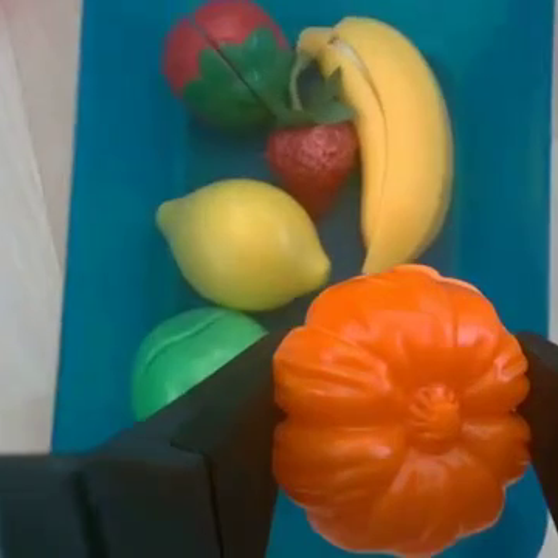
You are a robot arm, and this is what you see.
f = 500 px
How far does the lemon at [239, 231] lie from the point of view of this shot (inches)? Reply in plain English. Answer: The z-distance from the camera to the lemon at [239, 231] is 6.1 inches.
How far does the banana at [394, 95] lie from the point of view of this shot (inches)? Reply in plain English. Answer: The z-distance from the camera to the banana at [394, 95] is 6.5 inches.
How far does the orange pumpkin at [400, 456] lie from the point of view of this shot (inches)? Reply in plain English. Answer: The z-distance from the camera to the orange pumpkin at [400, 456] is 3.2 inches.
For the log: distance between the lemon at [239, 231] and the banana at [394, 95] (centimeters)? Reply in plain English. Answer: A string stretched from the lemon at [239, 231] to the banana at [394, 95] would measure 6.9 centimeters.
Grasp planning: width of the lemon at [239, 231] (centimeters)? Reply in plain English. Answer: The lemon at [239, 231] measures 4.5 centimeters across.
